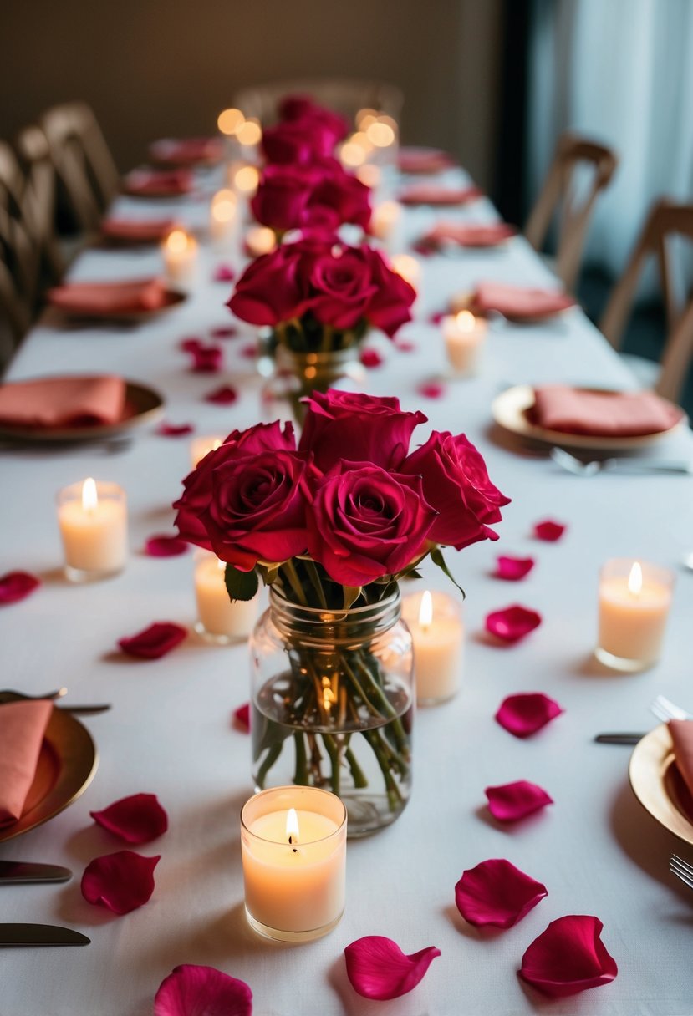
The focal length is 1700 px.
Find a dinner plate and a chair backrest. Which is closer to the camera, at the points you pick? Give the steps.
Dinner plate: at (523, 427), depth ≈ 201.0 cm
Chair backrest: at (571, 199), depth ≈ 348.7 cm
Depths: 201.0 < 348.7
Answer: dinner plate
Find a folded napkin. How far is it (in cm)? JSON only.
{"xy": [603, 410], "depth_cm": 202.3}
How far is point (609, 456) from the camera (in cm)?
198.7
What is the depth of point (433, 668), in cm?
152.9
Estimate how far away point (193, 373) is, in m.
2.282
